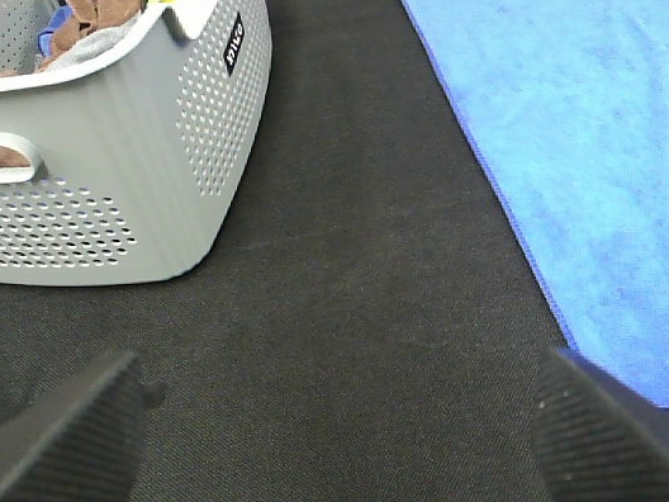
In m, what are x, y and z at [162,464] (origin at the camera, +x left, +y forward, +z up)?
(0.101, 0.377, -0.126)

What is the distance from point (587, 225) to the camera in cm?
45.8

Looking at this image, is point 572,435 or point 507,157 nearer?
point 572,435

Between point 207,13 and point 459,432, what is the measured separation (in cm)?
30.7

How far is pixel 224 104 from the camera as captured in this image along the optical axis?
1.513 ft

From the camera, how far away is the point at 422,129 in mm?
541

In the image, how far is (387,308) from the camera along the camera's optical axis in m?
0.430

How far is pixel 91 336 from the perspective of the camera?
440 mm

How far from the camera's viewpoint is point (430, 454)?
1.198ft

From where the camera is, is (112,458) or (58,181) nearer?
(112,458)

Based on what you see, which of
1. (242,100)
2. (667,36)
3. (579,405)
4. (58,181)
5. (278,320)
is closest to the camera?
(579,405)

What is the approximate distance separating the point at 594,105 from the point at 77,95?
41.9 cm

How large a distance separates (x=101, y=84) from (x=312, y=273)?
0.198 m

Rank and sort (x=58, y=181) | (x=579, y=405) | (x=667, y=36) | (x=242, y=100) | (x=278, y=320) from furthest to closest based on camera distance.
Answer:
(x=667, y=36) > (x=242, y=100) > (x=278, y=320) > (x=58, y=181) > (x=579, y=405)

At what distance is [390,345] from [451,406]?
0.181 feet

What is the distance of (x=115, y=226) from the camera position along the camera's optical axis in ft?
1.312

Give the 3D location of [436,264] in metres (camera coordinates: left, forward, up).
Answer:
(-0.073, 0.449, -0.010)

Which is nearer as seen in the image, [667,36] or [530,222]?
[530,222]

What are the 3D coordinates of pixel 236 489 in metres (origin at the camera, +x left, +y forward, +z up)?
(0.056, 0.364, -0.136)

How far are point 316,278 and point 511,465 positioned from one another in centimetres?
17.8

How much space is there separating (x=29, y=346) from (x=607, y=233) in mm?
414

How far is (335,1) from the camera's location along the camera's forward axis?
687mm

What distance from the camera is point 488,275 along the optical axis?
439 mm
